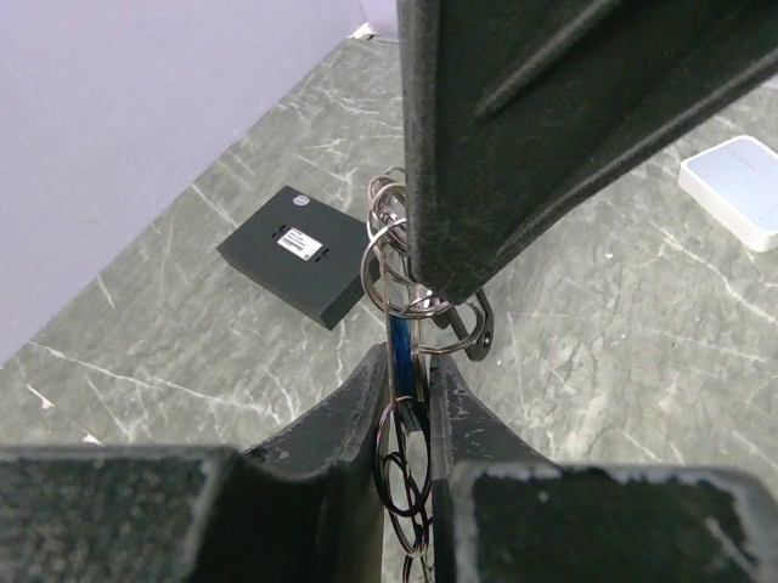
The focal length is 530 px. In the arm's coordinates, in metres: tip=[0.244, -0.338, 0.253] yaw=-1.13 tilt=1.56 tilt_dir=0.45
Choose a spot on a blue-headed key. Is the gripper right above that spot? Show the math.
Blue-headed key: at (405, 338)
Going straight down, the gripper lands at: (512, 550)
Gap right in the picture ≈ 0.003 m
Gap up in the picture ≈ -0.007 m, ignoring height (the point only appears above the landing spot because of the viewpoint)
Picture right, in the arm's axes = (cos(yaw), sin(yaw)) = (cos(-1.13), sin(-1.13)) = (0.427, -0.904)
Picture up, in the arm's axes = (-sin(yaw), cos(yaw)) = (0.904, 0.427)
Move = gap right * picture right + gap up * picture up = 0.003 * (0.427, -0.904) + (-0.007) * (0.904, 0.427) = (-0.005, -0.006) m
Goal = tip + move = (0.244, -0.338) + (-0.005, -0.006) = (0.239, -0.344) m
Distance to move = sqrt((-0.005)^2 + (-0.006)^2) = 0.008 m
Lined up (within 0.02 m)? 0.008 < 0.02, so yes
